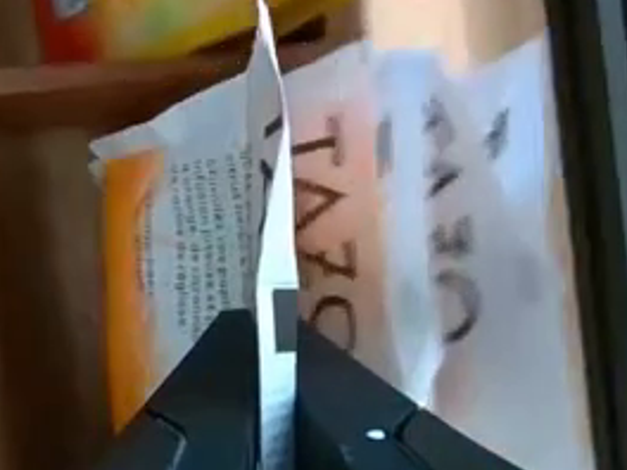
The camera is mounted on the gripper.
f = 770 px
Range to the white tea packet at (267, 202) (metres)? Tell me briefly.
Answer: 0.099 meters, roughly.
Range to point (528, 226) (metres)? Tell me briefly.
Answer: 0.107 meters, roughly.
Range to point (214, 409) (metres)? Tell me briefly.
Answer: 0.074 meters, roughly.
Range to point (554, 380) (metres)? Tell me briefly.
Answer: 0.106 meters, roughly.
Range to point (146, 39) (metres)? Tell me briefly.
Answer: 0.131 meters, roughly.
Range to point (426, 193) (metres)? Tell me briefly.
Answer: 0.105 meters, roughly.
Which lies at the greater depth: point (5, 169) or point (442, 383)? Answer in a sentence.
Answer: Point (5, 169) is further away.
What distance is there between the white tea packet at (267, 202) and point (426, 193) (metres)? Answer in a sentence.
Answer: I get 0.022 meters.
